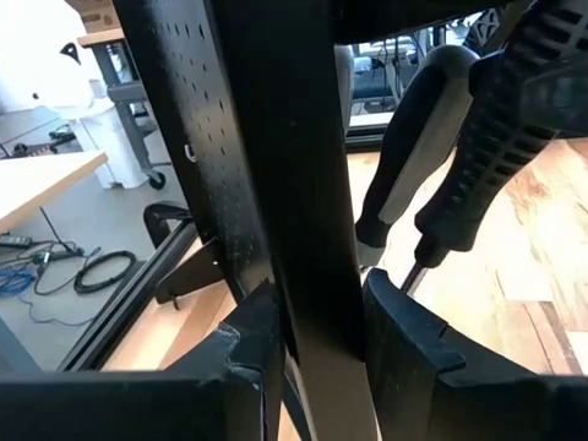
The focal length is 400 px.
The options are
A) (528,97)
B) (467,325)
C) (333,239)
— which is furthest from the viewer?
(467,325)

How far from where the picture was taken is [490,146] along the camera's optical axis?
0.12 m

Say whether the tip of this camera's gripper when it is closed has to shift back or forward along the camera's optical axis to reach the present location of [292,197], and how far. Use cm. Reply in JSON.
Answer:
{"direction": "back", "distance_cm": 3.4}

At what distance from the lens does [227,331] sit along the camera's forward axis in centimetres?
7.1

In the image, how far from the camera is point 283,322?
0.07 meters

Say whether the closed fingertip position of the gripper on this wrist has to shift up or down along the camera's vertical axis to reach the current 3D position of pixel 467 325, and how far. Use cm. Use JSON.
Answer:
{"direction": "down", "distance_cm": 5.8}

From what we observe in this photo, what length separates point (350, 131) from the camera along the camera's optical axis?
0.63 metres

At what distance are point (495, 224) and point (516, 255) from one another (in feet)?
0.16

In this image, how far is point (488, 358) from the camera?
62 millimetres

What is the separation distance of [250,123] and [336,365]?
0.06m

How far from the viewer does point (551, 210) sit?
0.39 meters

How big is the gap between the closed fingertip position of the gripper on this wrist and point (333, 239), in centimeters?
3.2

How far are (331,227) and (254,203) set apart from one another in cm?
1.6

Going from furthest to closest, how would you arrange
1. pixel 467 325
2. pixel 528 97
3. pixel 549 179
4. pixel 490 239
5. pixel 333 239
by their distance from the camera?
pixel 549 179 > pixel 490 239 > pixel 467 325 > pixel 528 97 > pixel 333 239

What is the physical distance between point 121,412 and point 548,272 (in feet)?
1.20

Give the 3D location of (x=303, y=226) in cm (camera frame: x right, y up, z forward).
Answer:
(0.2, -0.1, 7.9)

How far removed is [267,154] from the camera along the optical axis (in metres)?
0.07

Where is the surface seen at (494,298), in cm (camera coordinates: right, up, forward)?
(15.7, -6.1, 31.0)

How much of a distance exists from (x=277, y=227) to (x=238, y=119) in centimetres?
2.2

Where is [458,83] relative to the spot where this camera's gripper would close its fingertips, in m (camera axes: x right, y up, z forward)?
(0.048, 0.068, 0.030)

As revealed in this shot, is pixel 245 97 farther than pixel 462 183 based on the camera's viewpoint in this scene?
No

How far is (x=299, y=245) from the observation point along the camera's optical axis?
0.08m

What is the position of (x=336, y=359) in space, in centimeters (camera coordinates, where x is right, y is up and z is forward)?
(1.0, -3.4, 9.5)

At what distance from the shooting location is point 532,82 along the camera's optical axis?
0.346 ft

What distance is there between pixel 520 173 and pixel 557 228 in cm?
11.5

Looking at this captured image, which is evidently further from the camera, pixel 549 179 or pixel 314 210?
pixel 549 179
